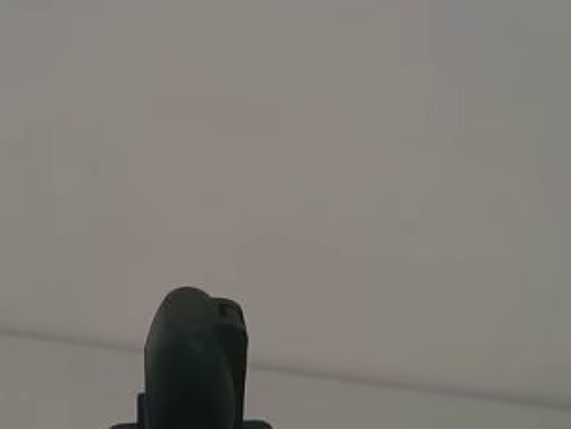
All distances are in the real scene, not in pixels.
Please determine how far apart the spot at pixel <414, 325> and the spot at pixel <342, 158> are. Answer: 0.121 m.
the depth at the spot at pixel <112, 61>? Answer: 0.465 m.
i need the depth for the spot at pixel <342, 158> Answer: 0.472 m.
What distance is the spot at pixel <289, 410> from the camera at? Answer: 0.443 m.
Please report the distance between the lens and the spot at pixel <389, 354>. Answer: 0.510 m.
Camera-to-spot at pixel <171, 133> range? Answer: 0.476 m.
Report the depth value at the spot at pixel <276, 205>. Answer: 0.485 m.
